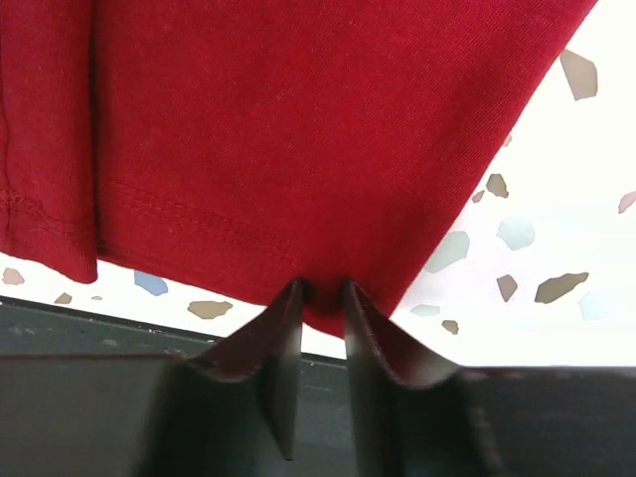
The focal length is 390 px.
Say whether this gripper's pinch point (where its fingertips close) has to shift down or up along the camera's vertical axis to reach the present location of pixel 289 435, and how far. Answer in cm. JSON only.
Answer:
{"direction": "down", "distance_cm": 3.8}

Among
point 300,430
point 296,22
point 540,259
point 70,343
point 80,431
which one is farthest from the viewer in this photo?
point 300,430

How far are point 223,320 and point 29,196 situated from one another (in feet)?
0.271

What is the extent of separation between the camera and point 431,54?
10.3cm

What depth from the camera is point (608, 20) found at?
0.326ft

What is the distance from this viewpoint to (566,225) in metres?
0.134

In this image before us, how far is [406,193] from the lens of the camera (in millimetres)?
124

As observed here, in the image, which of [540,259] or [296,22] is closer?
[296,22]

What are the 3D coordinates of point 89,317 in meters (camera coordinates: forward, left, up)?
(0.170, 0.104, -0.032)

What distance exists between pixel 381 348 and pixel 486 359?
11.1 centimetres

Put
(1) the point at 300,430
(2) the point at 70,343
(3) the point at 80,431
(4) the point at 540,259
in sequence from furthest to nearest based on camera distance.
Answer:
(1) the point at 300,430
(2) the point at 70,343
(4) the point at 540,259
(3) the point at 80,431

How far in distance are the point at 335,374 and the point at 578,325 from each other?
106mm

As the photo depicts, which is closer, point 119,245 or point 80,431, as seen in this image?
point 80,431

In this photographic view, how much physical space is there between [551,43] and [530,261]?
0.075 metres

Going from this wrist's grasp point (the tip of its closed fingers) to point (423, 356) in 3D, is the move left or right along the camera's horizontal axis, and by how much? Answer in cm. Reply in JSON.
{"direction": "right", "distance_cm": 2.1}

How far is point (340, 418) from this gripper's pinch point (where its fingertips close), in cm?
8.7

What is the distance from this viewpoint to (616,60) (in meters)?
0.104

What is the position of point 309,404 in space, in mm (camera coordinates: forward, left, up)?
(193, 8, -79)

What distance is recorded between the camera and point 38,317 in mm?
168

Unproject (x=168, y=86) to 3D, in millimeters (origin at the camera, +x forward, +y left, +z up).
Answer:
(110, 45, 45)

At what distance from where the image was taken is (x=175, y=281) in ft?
0.493

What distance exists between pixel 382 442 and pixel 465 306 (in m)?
0.102

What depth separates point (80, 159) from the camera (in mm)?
118

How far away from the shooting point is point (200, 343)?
0.173 metres

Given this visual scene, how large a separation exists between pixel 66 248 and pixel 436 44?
13.2 cm

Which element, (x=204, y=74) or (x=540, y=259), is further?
(x=540, y=259)

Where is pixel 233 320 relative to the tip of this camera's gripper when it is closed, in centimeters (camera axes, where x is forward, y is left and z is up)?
(1.8, 3.8, -1.4)
